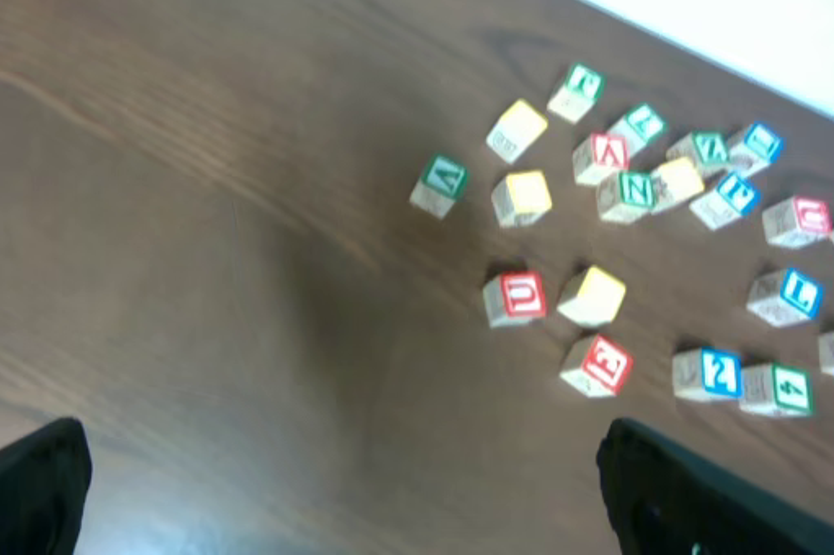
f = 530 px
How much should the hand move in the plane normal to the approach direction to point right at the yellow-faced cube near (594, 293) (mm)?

181 millimeters to the right and 112 millimeters down.

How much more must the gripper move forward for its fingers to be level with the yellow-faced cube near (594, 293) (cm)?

Roughly 25.7 centimeters.

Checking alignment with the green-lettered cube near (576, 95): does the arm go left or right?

Right.

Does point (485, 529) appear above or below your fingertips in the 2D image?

Below.

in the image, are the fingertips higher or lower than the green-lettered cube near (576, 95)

Lower.

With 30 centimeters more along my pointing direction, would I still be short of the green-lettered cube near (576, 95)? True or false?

True.

